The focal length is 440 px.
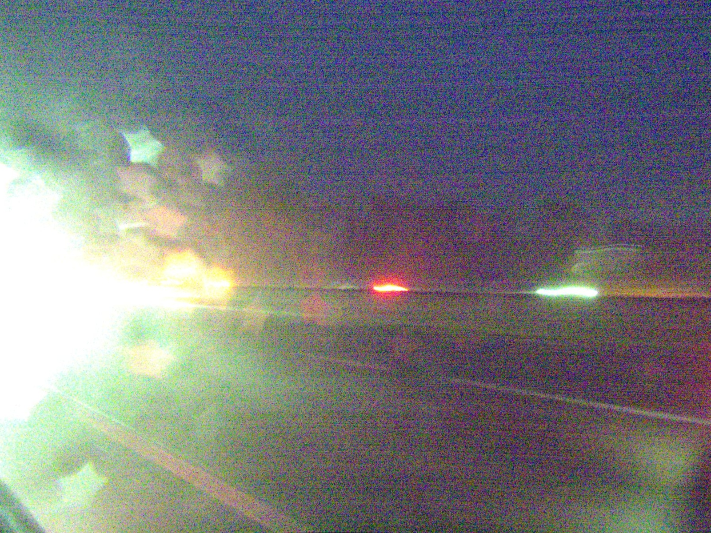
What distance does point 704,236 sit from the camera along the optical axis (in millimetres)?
18396

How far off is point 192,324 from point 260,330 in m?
2.74

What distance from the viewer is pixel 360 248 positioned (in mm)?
77929

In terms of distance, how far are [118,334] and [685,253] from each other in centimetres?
2118

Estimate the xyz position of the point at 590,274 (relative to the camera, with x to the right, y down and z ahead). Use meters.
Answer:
(1.61, 0.05, 3.09)

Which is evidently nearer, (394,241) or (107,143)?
(107,143)

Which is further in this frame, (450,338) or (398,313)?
(398,313)

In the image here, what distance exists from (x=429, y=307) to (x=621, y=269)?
28.6 ft

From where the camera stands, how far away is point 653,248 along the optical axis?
19.7 meters

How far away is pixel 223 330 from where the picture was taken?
452 inches

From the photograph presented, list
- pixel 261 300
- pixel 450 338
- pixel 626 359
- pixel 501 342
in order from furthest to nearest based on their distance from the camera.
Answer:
pixel 261 300, pixel 450 338, pixel 501 342, pixel 626 359

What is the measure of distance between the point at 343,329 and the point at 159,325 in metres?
5.56

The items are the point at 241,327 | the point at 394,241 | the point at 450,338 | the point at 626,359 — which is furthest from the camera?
the point at 394,241

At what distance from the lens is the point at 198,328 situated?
11.9 m

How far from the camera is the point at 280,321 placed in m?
13.3

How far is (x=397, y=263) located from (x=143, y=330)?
62265 millimetres

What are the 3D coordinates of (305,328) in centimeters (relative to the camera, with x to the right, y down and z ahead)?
(-132, 159, 1175)

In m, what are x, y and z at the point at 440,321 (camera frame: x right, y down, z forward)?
(2.15, 1.37, 11.34)

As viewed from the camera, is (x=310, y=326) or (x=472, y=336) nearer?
(x=472, y=336)

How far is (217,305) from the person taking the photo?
17.8 meters

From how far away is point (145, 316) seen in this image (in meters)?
15.7

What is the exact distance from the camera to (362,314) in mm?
12962

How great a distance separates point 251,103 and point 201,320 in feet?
44.5
